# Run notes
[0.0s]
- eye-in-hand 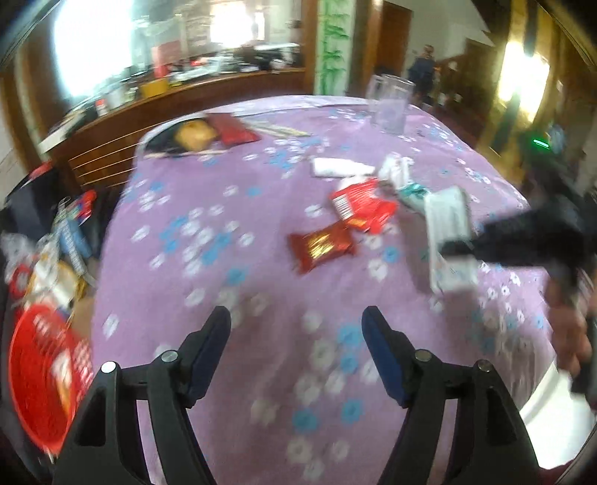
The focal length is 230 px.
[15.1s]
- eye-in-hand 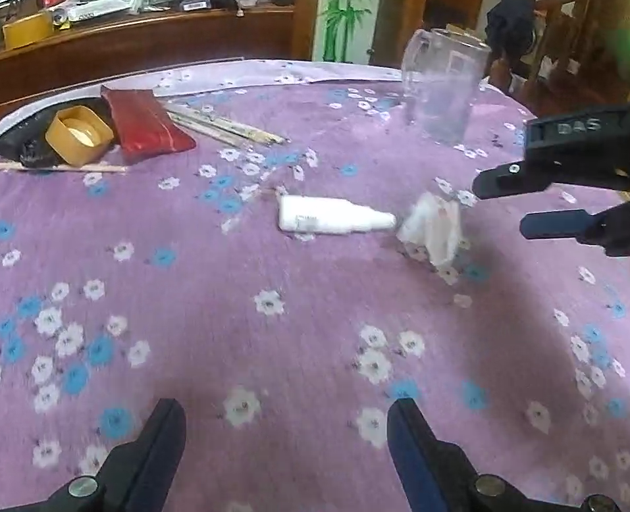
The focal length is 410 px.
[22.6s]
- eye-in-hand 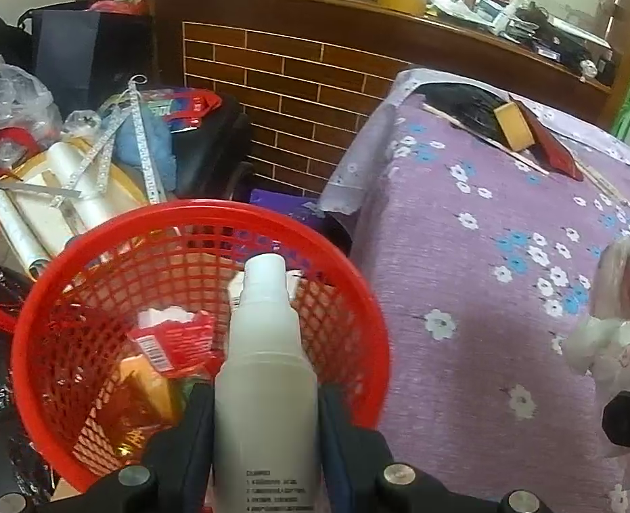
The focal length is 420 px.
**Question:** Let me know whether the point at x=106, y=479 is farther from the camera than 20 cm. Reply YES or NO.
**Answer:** NO.

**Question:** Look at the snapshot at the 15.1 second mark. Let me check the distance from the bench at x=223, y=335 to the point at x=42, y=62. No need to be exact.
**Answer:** Approx. 72 cm.

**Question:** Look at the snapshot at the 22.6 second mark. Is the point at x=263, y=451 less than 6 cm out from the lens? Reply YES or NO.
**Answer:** NO.

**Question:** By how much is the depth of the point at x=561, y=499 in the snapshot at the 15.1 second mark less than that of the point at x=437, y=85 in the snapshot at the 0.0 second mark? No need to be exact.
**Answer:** 198 cm.

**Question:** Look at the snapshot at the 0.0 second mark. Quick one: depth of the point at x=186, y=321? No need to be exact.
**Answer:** Approx. 21 cm.

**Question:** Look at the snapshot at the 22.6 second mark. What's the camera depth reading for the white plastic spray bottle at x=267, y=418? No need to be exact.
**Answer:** Approx. 10 cm.

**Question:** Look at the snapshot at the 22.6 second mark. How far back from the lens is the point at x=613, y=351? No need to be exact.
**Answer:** Approx. 12 cm.

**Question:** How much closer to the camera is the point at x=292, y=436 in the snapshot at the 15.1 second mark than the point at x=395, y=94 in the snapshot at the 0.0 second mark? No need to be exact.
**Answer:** 21 cm.

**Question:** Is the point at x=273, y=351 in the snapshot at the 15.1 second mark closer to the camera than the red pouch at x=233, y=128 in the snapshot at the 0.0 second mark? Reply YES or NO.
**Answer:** YES.

